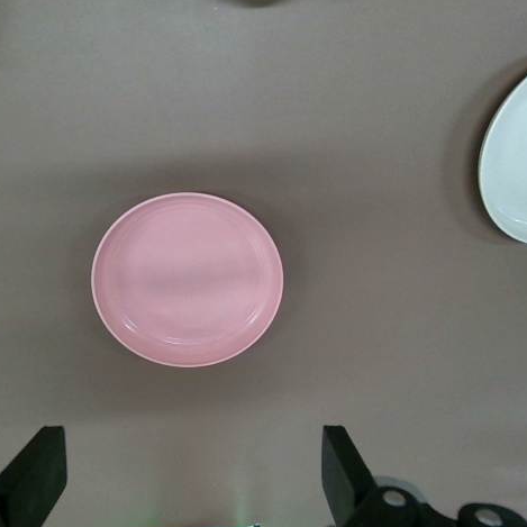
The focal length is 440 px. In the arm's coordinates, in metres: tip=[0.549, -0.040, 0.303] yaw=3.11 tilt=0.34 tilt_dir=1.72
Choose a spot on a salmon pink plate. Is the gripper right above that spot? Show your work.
Salmon pink plate: pixel (188, 279)
Where the gripper would land: (192, 211)
Gap right in the picture ≈ -0.008 m
Gap up in the picture ≈ -0.076 m
Picture right, in the arm's axes = (cos(yaw), sin(yaw)) = (cos(3.11), sin(3.11)) = (-1.000, 0.032)
Picture up, in the arm's axes = (-sin(yaw), cos(yaw)) = (-0.032, -1.000)
Move = gap right × picture right + gap up × picture up = -0.008 × (-1.000, 0.032) + (-0.076) × (-0.032, -1.000) = (0.010, 0.076) m
Goal = tip + move = (0.549, -0.040) + (0.010, 0.076) = (0.559, 0.036) m
Distance to move = √(0.010² + 0.076²) = 0.077 m
Lined up (within 0.02 m)? 0.077 ≥ 0.02, so no
